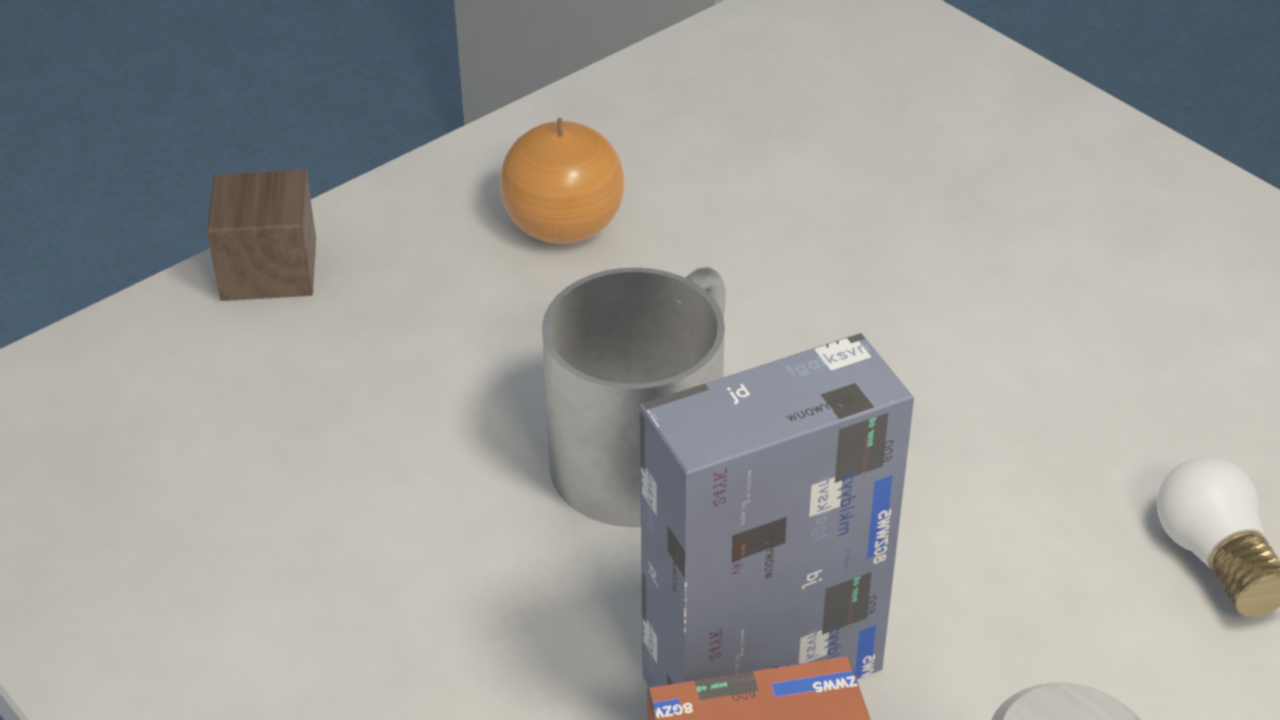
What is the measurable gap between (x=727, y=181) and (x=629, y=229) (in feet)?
0.213

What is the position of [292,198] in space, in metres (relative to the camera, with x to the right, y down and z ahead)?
(-0.169, -0.078, 0.978)

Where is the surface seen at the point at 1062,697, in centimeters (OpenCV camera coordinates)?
(13.4, 10.7, 64.1)

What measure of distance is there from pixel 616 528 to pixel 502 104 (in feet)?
4.948

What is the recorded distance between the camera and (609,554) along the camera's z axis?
2.845ft

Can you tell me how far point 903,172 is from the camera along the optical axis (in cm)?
106.5

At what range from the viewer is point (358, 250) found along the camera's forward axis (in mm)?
1020

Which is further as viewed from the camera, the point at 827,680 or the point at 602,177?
the point at 602,177

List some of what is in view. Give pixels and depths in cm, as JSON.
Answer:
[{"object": "mug", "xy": [628, 348], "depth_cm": 90.7}, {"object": "bulb", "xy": [1222, 529], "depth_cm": 83.1}]

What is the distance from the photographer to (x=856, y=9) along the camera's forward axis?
1.181 m

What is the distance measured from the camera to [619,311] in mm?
892

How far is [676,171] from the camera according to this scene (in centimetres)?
106.7

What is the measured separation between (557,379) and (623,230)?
204 mm

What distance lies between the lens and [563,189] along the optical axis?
983 mm

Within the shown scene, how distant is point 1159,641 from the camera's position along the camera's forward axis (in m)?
0.830

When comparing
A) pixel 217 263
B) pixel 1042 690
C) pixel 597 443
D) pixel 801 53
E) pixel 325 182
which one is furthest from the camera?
pixel 325 182

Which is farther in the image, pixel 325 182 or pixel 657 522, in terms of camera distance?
pixel 325 182

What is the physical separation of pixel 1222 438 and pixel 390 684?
39.1 centimetres
